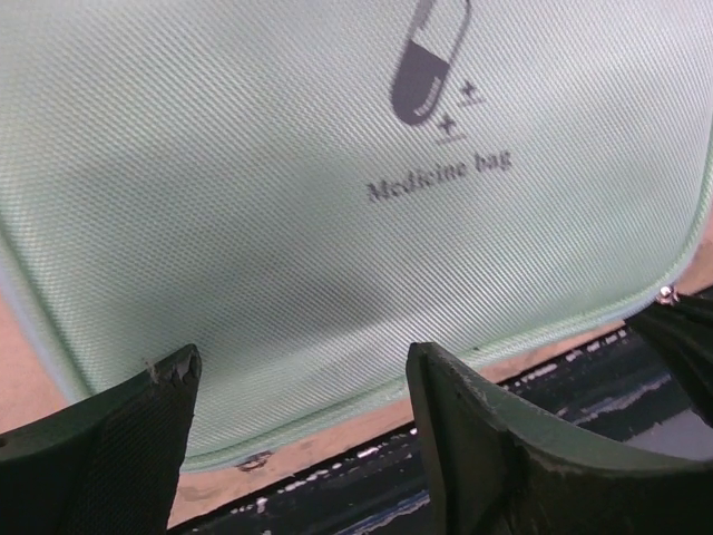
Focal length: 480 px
1. Sideways adjustment for the pill logo at 423,58?
1. left 3.3 centimetres 2. right 3.3 centimetres
2
2. tcp to the pill logo at 423,58 along the approach axis, how far
1. 5.8 centimetres 2. 2.7 centimetres 3. 1.3 centimetres
1
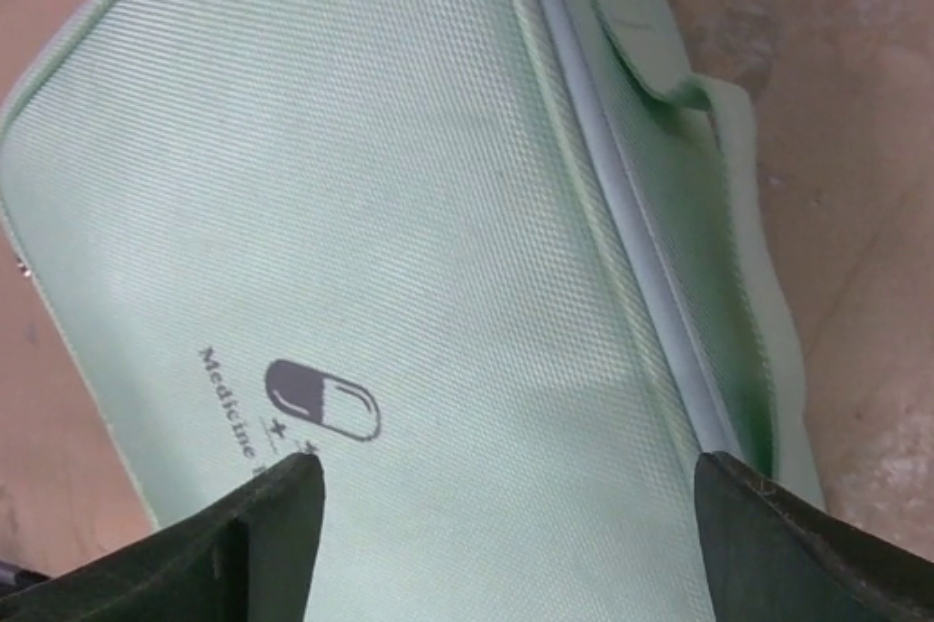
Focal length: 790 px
3. Sideways adjustment for the pill logo at 312,395?
1. right 5.3 centimetres 2. left 5.3 centimetres
2
4. tcp to the pill logo at 312,395 along the approach axis, how far
1. 2.4 centimetres 2. 4.9 centimetres
2
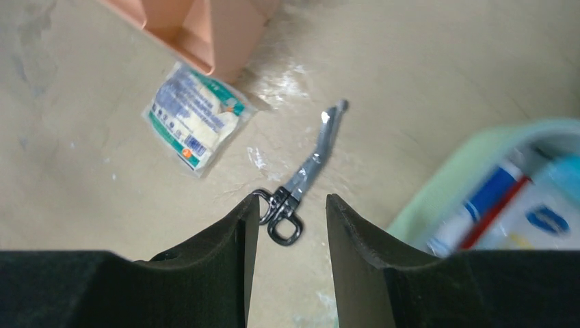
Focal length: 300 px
5. Sideways adjustment for the peach slotted organizer at 210,30?
1. left 6.1 centimetres 2. right 6.1 centimetres
1
6. tcp to the peach slotted organizer at 210,30 along the approach axis, how far
1. 13.3 centimetres 2. 7.6 centimetres
1
